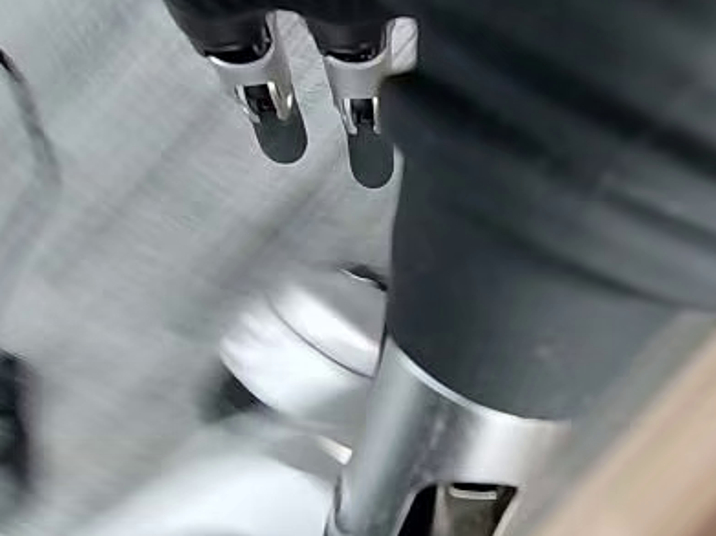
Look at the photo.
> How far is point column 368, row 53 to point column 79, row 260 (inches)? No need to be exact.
about 20 in
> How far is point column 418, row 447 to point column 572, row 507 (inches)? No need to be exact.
about 24 in
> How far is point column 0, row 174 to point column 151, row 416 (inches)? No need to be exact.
about 10 in
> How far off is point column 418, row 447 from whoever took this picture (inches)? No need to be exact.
about 3 in
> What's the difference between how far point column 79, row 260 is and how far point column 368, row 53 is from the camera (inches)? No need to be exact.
about 17 in
